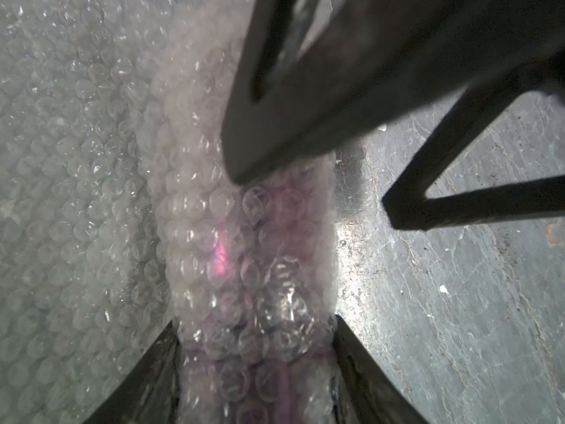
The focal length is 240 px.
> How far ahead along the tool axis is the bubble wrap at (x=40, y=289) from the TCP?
~0.02 m
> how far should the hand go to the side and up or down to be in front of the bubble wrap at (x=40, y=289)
left: 0.10 m / up: 0.00 m
